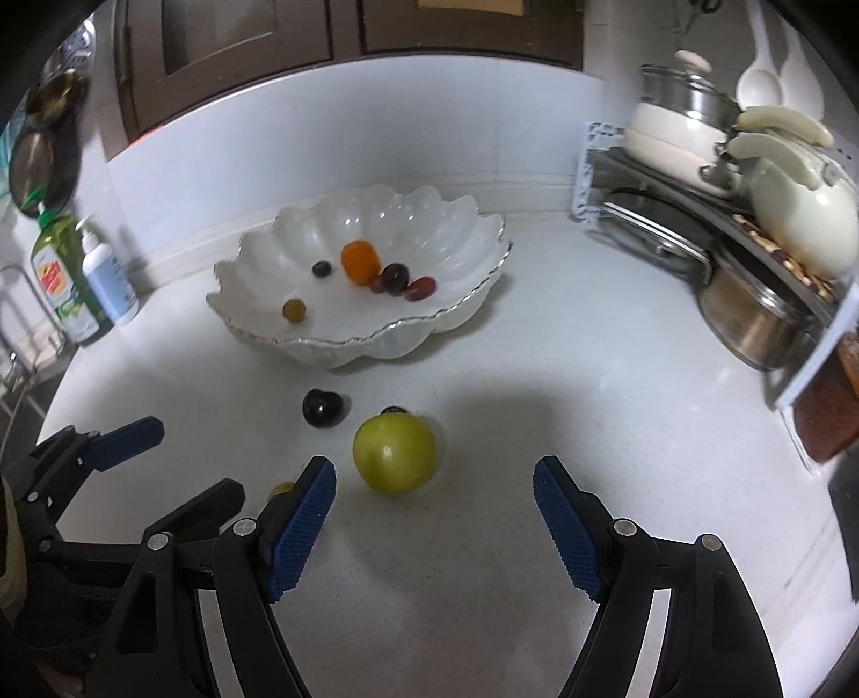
Not the length, the width: how wide is the green fruit near <395, 444>? (Unit: inches) Tell me briefly. 1.8 inches
Depth of the green fruit near <395, 444> from the viewer? (Unit: inches) Tell me briefly. Maybe 6.7 inches.
From the camera's point of view, is the bowl near <439, 238> or the small dark fruit near <320, 408> farther away? Answer in a sentence. It's the bowl.
For the log: distance between the bowl near <439, 238> and the green fruit near <395, 444>? (Unit: inches) Tell me briefly. Roughly 10.3 inches in a straight line.
